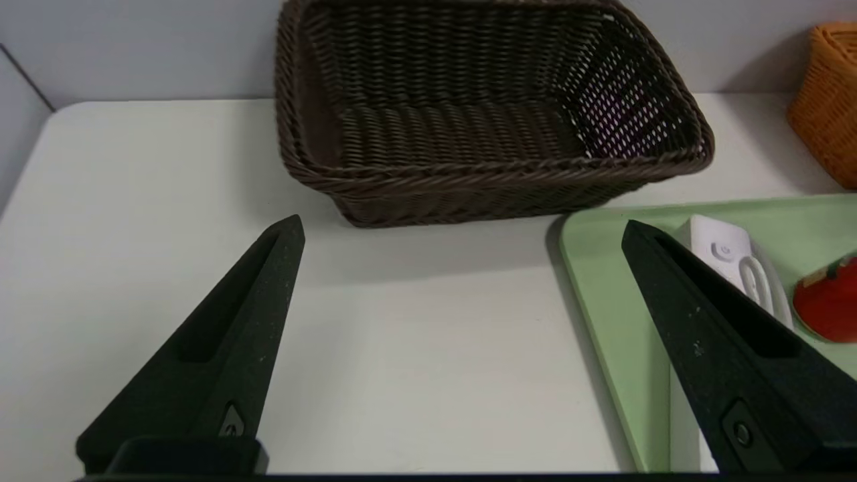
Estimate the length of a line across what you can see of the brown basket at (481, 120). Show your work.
True span ≈ 29.9 cm
Edges: (276, 114), (702, 114)
Span in the image = 702 - 276 = 426 px
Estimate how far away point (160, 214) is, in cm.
34.4
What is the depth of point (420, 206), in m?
0.316
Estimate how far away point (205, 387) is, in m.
0.069
